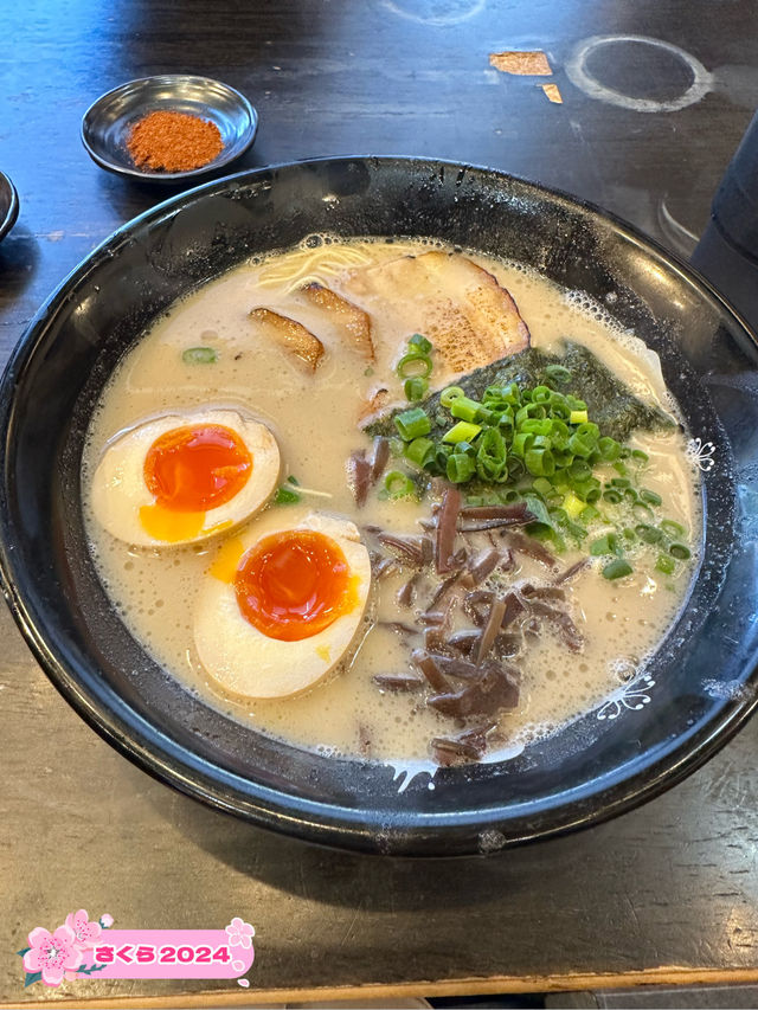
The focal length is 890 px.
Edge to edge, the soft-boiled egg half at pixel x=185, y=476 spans 3.6 centimetres.
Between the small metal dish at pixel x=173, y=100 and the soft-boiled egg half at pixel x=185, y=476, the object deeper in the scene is the small metal dish.
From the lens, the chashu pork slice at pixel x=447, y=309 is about 29.9 centimetres away.
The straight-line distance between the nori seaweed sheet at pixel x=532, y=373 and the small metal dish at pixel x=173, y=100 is 20.2 centimetres.
